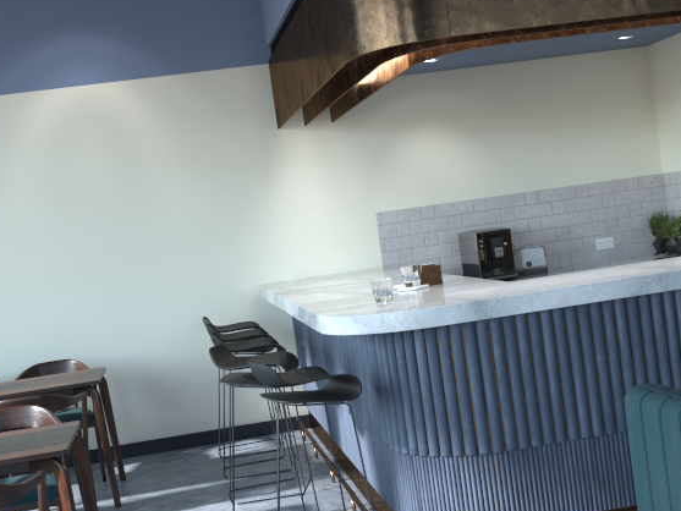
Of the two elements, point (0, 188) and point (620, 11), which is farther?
point (0, 188)

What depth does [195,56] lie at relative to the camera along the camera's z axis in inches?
307

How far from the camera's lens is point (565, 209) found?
27.1 ft

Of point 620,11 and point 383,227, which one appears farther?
point 383,227

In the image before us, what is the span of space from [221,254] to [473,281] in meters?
2.90

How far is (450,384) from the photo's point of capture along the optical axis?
4458 millimetres

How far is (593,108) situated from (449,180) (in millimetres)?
1254

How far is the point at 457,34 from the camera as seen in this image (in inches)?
182

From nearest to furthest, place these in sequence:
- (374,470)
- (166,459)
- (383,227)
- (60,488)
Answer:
(60,488)
(374,470)
(166,459)
(383,227)

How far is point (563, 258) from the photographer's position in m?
8.26

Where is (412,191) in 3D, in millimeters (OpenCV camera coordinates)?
(535, -476, 8070)

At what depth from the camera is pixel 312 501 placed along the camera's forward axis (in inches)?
231

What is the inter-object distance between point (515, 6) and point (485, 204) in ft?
11.8

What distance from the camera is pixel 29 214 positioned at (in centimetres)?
763

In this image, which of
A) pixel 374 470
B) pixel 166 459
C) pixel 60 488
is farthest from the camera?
pixel 166 459

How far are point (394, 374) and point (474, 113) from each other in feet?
12.9

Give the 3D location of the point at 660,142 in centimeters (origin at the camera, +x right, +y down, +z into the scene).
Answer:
(244, -86, 834)

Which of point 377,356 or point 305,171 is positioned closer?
point 377,356

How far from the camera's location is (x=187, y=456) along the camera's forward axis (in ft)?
24.6

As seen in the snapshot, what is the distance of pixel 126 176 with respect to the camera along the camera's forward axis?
7.73 m

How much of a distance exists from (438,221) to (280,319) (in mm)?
1384

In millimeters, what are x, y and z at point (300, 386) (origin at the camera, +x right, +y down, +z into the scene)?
(-297, 966, 7952)

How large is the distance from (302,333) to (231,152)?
1.46 metres
